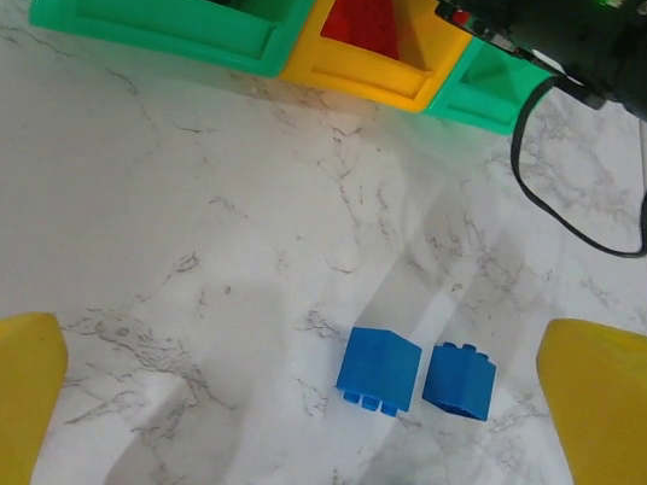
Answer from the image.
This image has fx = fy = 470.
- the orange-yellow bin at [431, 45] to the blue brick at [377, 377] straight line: 21.4cm
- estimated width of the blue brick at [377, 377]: 4.4cm
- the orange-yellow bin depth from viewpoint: 31.5cm
